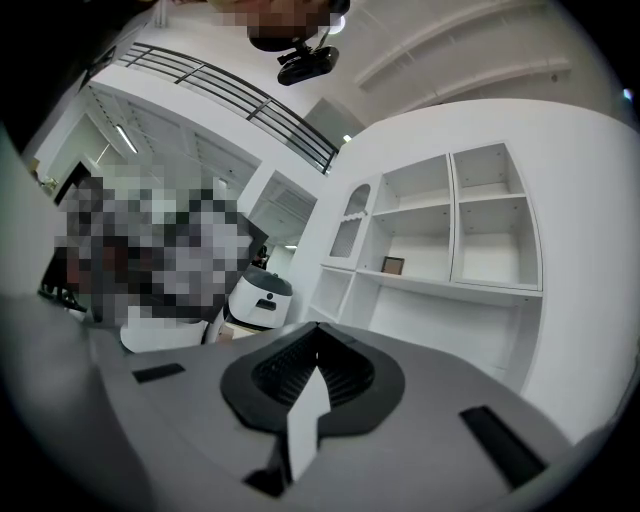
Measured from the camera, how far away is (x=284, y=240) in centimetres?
567.1

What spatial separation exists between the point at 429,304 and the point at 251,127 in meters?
2.669

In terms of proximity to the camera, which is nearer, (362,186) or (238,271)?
(238,271)

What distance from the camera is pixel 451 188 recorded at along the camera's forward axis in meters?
0.463

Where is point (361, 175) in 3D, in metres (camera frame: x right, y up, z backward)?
(0.452, 0.841, -1.512)

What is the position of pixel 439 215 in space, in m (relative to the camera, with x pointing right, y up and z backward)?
(0.508, 0.158, -0.536)

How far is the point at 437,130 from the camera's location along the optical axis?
0.870 m

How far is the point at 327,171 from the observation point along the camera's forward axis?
8.313ft

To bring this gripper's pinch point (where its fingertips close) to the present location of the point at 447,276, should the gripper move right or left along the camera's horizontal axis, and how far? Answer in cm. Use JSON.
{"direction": "right", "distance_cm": 40.7}

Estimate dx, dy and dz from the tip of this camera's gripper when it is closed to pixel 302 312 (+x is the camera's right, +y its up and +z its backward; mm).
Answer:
(-152, -494, -1214)

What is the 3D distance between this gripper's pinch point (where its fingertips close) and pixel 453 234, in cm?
56.6

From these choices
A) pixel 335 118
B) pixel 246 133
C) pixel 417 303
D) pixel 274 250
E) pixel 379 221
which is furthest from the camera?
pixel 274 250

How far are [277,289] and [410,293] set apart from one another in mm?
939

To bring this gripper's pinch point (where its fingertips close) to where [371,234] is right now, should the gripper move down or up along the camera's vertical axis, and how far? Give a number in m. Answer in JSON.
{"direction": "up", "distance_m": 0.148}

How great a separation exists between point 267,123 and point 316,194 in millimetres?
1454

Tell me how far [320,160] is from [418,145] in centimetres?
189.9

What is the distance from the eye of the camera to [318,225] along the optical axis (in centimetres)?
183.3

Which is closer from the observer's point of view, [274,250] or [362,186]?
[362,186]

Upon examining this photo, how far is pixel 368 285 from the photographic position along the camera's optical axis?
30.05 inches

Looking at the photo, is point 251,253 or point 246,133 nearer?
point 251,253

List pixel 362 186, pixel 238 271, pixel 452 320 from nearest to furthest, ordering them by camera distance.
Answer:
pixel 238 271 < pixel 452 320 < pixel 362 186

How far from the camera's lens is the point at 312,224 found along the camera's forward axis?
1987mm

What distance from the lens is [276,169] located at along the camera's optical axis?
1.872 m

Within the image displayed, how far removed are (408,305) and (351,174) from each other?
160.3 cm

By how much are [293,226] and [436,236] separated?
3.800 m

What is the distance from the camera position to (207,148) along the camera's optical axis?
2.060 meters

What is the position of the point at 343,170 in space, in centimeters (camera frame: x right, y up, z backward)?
(33.1, 115.7, -196.2)
